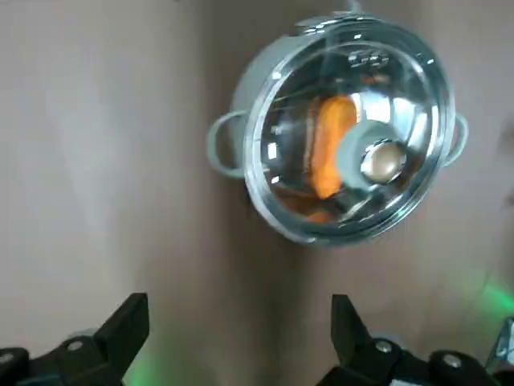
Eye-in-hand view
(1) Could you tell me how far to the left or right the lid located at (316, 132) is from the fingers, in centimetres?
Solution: Right 7.9cm
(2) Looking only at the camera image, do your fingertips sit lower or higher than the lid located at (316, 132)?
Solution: Lower
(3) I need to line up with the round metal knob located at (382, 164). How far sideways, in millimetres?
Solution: Right 123mm
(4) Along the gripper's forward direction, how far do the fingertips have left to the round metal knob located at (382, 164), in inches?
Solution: 5.9in
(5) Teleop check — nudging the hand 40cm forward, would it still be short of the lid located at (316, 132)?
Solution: No
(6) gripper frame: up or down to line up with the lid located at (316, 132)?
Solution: Up
